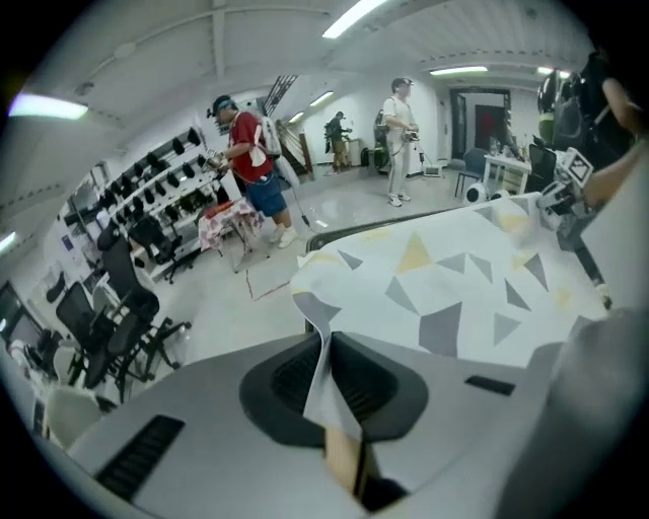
the depth at the surface at (395, 186) (m)? Answer: Roughly 2.21 meters
How far are the surface at (395, 186) and the surface at (242, 255) from each other (m)? Answer: Roughly 2.49 meters
Could you check if the surface at (242, 255) is closer to the camera than 1 meter? Answer: No
Quick one: depth of the red shirt @ (244, 128) (m)? Answer: Roughly 0.97 meters
Estimate the true distance between the surface at (360, 130) and the red shirt @ (244, 128). (in m) Answer: Roughly 4.25 meters
What's the length of the vector from the surface at (268, 177) to the surface at (251, 249) (m)? Answer: Roughly 0.98 meters
What's the additional depth of the surface at (270, 243) compared with the surface at (268, 177) (m)? Answer: Roughly 0.60 meters
